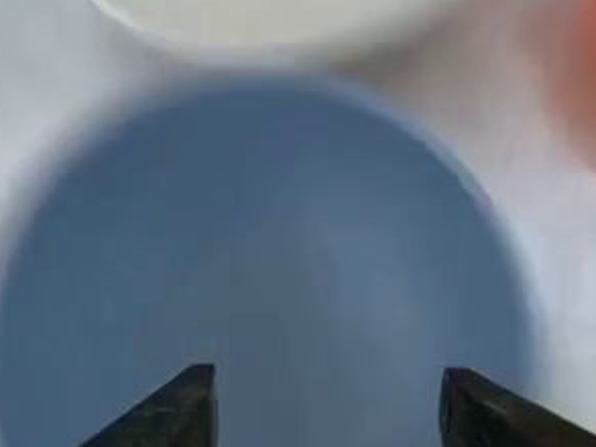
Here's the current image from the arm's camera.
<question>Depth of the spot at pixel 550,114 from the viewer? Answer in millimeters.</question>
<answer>227 mm.</answer>
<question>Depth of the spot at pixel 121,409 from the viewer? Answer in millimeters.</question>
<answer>218 mm.</answer>
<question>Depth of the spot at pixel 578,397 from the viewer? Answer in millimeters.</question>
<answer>215 mm.</answer>
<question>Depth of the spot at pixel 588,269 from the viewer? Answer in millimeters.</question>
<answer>219 mm.</answer>
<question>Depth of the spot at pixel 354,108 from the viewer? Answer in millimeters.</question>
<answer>205 mm.</answer>
